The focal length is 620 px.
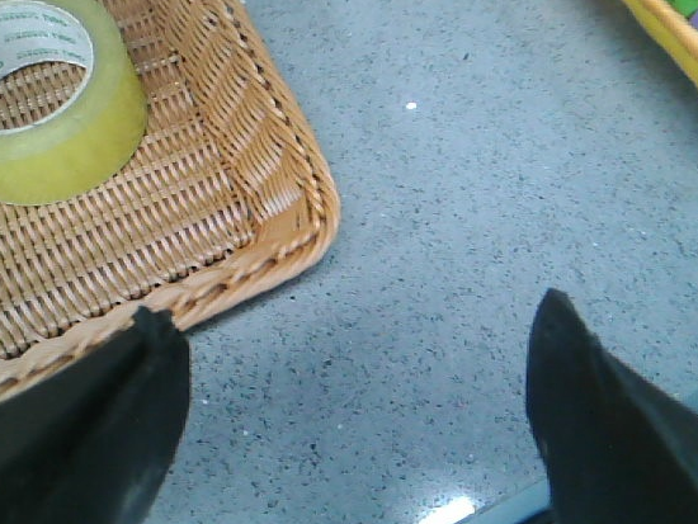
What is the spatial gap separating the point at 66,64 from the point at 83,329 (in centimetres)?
17.9

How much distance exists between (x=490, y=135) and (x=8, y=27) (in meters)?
0.279

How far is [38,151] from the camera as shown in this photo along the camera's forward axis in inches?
11.69

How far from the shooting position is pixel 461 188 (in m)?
0.371

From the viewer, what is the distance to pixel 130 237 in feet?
1.113

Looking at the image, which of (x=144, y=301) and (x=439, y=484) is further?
(x=439, y=484)

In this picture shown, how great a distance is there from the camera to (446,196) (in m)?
0.369

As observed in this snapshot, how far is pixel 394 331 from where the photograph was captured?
13.40 inches

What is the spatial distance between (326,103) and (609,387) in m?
0.326

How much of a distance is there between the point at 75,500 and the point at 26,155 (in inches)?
10.19

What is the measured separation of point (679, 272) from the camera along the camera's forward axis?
14.06 inches

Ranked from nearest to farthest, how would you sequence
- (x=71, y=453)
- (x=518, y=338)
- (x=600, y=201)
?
(x=71, y=453)
(x=518, y=338)
(x=600, y=201)

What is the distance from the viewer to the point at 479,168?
376mm

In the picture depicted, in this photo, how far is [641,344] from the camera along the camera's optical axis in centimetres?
34.2

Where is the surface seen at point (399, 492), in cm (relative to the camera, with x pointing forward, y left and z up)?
(31.4, -2.5, -11.3)

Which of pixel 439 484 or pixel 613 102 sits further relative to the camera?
pixel 613 102

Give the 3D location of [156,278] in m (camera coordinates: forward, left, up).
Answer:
(0.331, 0.100, -0.008)

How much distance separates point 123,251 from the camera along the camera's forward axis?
0.336 m

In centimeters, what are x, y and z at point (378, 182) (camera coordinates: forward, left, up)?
(37.0, -1.8, 4.8)

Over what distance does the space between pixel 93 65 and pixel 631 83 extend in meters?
0.325

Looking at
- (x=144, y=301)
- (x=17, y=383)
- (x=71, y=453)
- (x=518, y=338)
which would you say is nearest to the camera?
(x=71, y=453)

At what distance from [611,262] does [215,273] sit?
0.225m
